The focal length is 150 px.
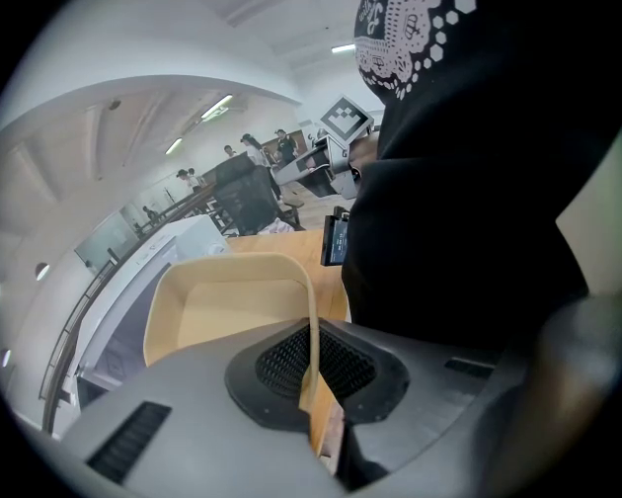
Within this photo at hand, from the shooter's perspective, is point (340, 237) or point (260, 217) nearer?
point (340, 237)

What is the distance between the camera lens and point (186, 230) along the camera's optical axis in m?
0.242

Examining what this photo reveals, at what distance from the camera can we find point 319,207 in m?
2.554

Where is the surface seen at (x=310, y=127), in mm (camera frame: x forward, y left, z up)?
(3724, 17, 3628)

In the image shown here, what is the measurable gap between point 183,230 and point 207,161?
5.439 metres

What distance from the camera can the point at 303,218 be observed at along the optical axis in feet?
8.064

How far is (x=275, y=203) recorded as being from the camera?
1356 mm

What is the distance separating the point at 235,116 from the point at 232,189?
14.230ft

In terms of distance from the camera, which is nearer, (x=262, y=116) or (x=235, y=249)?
(x=235, y=249)

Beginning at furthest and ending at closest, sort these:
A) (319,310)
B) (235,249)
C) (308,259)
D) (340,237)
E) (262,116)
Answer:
(262,116), (235,249), (308,259), (319,310), (340,237)

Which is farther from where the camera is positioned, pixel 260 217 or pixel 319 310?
pixel 260 217

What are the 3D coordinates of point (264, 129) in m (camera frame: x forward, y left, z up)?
(3.626, 1.405, 3.555)

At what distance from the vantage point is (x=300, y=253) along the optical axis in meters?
0.504

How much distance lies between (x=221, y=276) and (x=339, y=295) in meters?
0.276

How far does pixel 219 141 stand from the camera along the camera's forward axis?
356.7 centimetres

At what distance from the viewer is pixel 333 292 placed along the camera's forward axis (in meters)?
0.356

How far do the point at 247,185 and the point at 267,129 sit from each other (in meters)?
3.982

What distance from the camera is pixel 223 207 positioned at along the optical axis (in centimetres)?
114.4

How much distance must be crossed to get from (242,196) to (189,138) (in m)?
5.039

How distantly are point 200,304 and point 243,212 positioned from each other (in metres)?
1.281

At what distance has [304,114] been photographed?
136.47 inches

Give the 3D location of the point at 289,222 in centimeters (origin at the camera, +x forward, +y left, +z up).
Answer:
(136.0, 19.7, 24.3)

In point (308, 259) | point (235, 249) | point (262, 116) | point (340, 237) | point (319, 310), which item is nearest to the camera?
point (340, 237)
